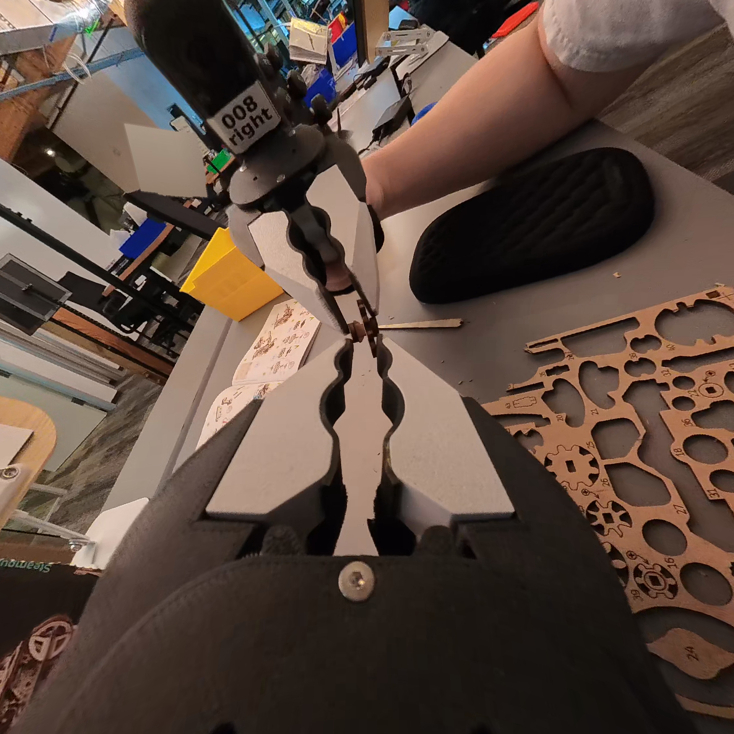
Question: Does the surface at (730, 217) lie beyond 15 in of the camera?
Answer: Nope

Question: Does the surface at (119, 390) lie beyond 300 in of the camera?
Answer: Nope

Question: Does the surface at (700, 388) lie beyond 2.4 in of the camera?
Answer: Yep

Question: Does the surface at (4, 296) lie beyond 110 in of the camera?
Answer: Nope

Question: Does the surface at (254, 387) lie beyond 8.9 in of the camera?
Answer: Yep

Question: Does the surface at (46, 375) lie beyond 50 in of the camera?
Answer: Yep

